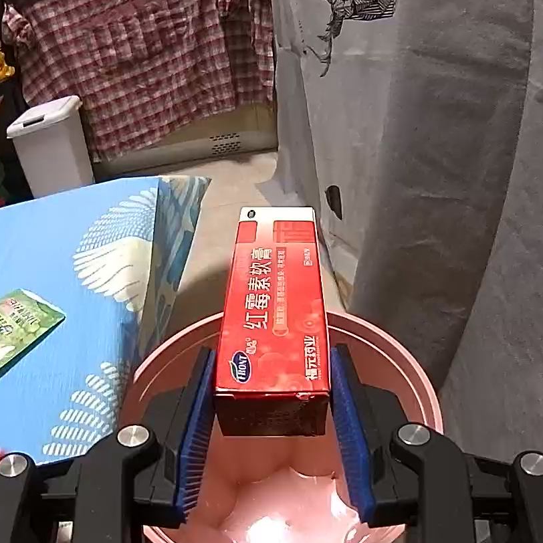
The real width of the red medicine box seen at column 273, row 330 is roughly 3.2 centimeters.
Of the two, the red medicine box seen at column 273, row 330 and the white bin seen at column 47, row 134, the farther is the white bin.
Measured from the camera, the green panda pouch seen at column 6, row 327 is 31.7 centimeters away.
